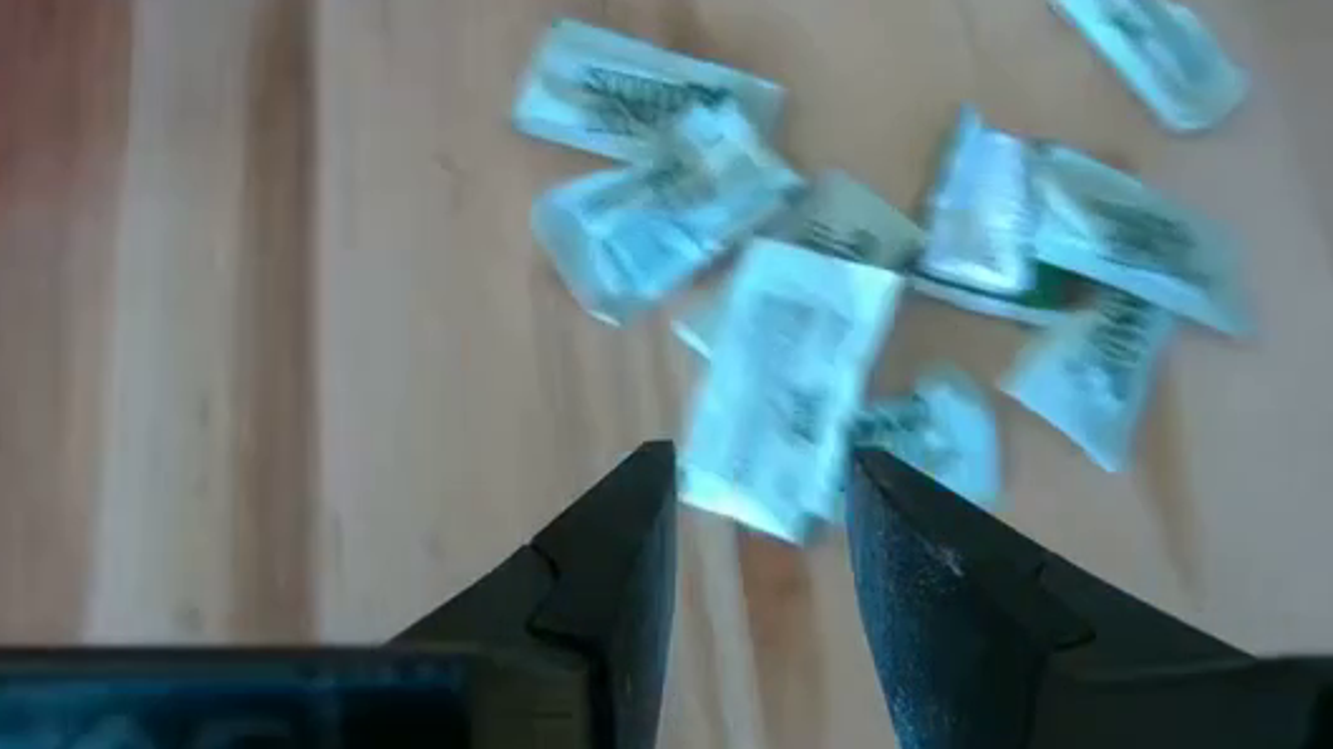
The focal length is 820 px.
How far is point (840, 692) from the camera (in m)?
0.173
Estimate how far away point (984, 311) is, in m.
0.202
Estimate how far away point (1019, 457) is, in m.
0.193
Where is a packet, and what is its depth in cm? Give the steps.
Position in the image: (812, 301)
Edge pixels: (746, 523), (824, 257)
Span in the image = √((824 - 746)² + (523 - 257)²) = 277 px
True span ≈ 6.1 cm
Depth = focal length · true span / span in the image = 820 · 6.1 / 277 = 18.1 cm
